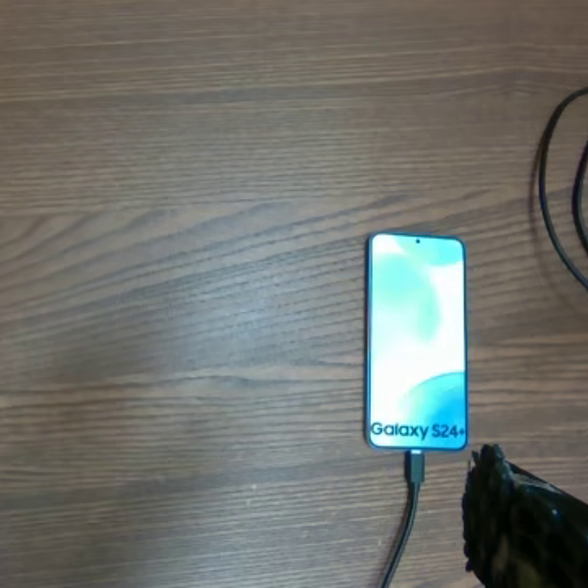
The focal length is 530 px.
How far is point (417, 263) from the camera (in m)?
0.40
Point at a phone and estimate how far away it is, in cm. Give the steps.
Pixel: (414, 262)
Edge pixels: (417, 236), (417, 448)
Size in the image = 448 − 236 = 212 px
Real size ≈ 15.6 cm
Distance = focal length × real size / size in the image = 530 × 15.6 / 212 = 39.0 cm
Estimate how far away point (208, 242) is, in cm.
39.3
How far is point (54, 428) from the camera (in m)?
0.36
